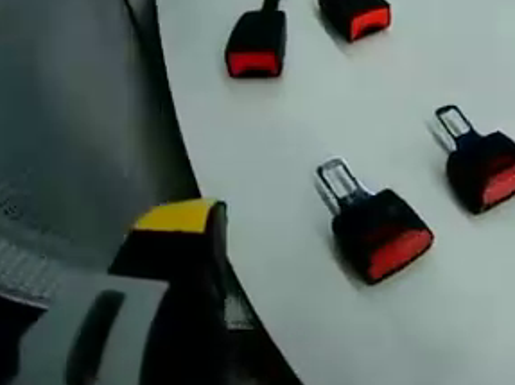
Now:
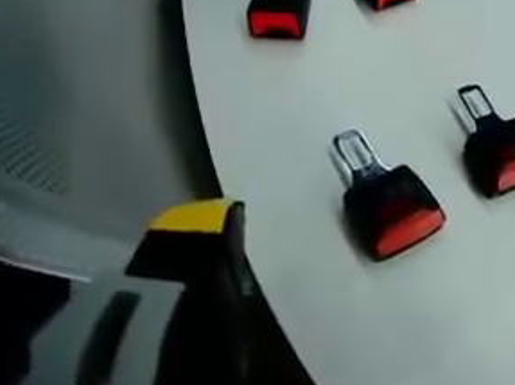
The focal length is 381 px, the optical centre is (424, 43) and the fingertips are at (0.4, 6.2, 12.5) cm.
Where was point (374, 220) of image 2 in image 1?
[363, 245]
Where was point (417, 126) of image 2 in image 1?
[398, 150]
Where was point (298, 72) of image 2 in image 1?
[279, 108]
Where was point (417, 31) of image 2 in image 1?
[391, 58]
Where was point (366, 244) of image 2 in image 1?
[358, 268]
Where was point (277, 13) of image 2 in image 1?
[254, 52]
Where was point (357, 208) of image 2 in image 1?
[346, 234]
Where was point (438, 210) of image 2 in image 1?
[426, 230]
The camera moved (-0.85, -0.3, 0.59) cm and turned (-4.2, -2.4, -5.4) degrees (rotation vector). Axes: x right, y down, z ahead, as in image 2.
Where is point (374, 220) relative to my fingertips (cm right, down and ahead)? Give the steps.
In image 1: (363, 245)
Lens distortion: too large to triangulate
Depth by eye ≈ 20.0 cm
Right of the camera ≈ -2.9 cm
Down from the camera ≈ 10.2 cm
Offset = (right, down, depth) − fingertips = (-2.9, 10.2, 20.0) − (0.4, 6.2, 12.5) = (-3.3, 4.0, 7.5) cm
Between the fingers? no
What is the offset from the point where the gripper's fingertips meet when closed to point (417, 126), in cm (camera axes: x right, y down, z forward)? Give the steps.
In image 1: (398, 150)
Lens distortion: small
With the camera's turn undone = (398, 150) rotated by (4.2, 2.4, 5.4) degrees = (406, 118)
Disparity in x = 406 − 417 = -11 px
Pixels from centre = 406 − 424 = -18 px
Depth = (focal length × move right − pixels from centre × move ahead) / disparity = (381 × (-0.85) − (-18) × 0.59) / (-11) = (-323.85 − (-10.62)) / (-11) = -313.23 / (-11) = 28.5 cm
Right of the camera = (x − centre x) × depth / focal length = (417 − 424) × 28.5 / 381 = -0.5 cm
Down from the camera = (y − centre y) × depth / focal length = (126 − 43) × 28.5 / 381 = 6.2 cm
Offset = (right, down, depth) − fingertips = (-0.5, 6.2, 28.5) − (0.4, 6.2, 12.5) = (-0.9, 0.0, 16.0) cm
Between the fingers? no
